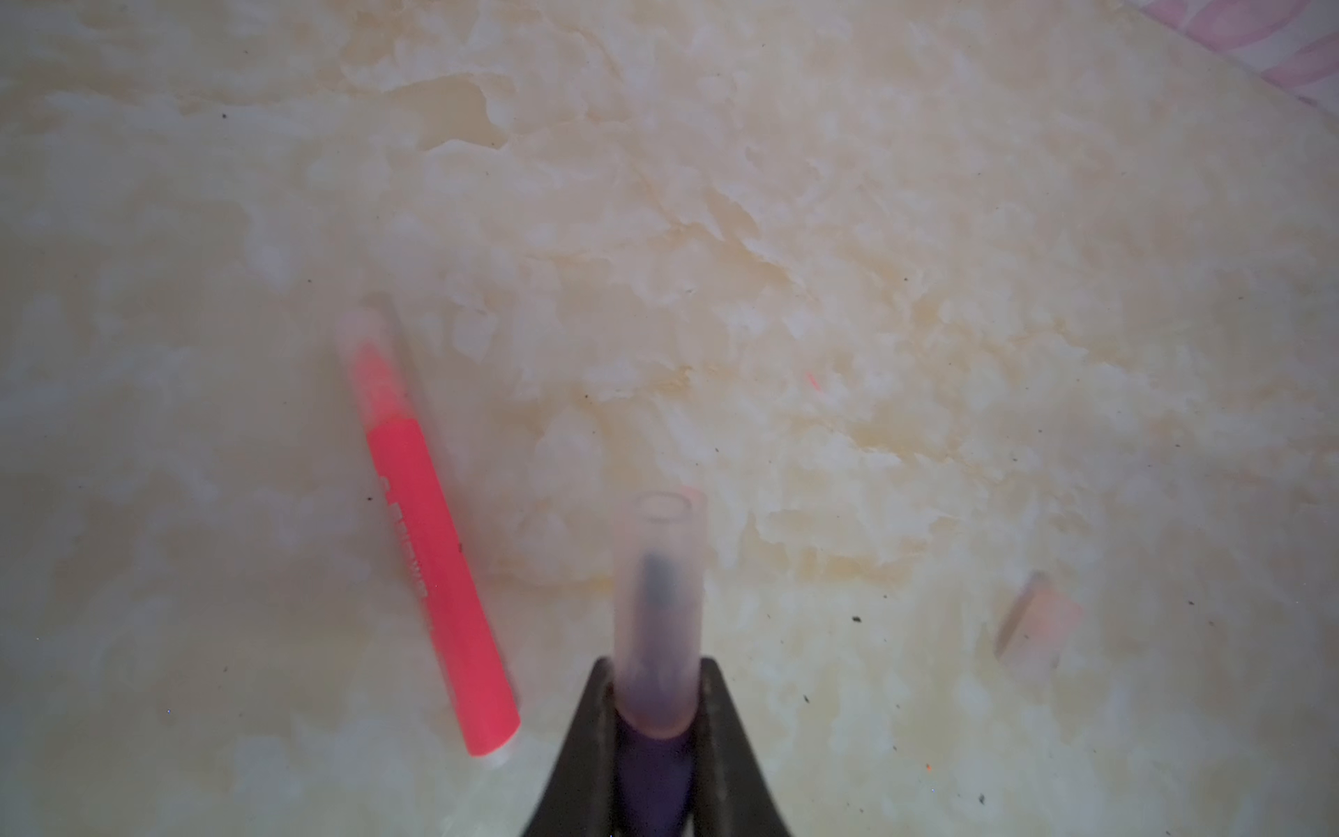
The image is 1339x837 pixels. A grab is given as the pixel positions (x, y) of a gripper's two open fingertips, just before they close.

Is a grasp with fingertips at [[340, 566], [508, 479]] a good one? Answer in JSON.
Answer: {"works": true}

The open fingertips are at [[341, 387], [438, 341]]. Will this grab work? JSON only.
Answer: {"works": false, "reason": "slips"}

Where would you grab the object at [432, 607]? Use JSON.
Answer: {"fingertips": [[370, 561], [491, 510]]}

